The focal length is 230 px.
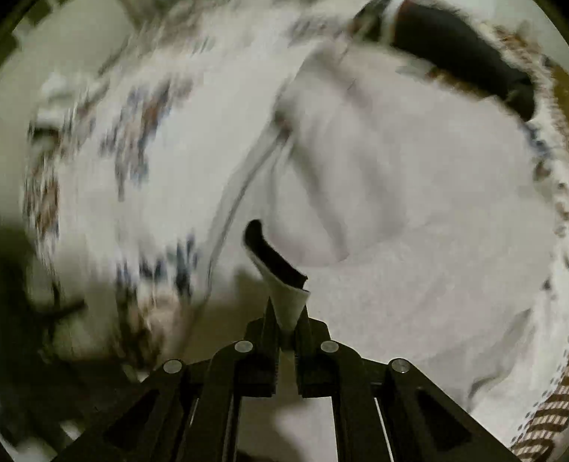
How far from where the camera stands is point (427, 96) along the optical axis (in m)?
0.201

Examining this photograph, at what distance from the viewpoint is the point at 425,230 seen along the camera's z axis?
0.522ft

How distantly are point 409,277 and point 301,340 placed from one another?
0.373 feet

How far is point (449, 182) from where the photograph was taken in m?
0.166

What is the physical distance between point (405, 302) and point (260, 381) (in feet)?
0.415

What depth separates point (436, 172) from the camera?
0.170 m

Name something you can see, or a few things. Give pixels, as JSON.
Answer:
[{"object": "brown-and-white checked blanket", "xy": [556, 411]}]

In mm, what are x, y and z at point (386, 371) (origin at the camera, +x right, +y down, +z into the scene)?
(34, 46, 61)

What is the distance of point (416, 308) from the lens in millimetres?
144

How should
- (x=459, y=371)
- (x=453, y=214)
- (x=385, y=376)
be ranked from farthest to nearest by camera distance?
(x=453, y=214)
(x=459, y=371)
(x=385, y=376)

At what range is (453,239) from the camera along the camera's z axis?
15.2 centimetres

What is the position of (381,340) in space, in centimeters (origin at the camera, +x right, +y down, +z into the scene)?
(6.6, 7.4, 13.7)

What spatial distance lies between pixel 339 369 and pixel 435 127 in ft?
0.780

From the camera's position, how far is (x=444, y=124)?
0.609 ft

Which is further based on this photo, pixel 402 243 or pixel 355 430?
pixel 402 243

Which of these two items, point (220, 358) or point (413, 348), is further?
point (413, 348)

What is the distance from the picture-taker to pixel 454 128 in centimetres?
18.3
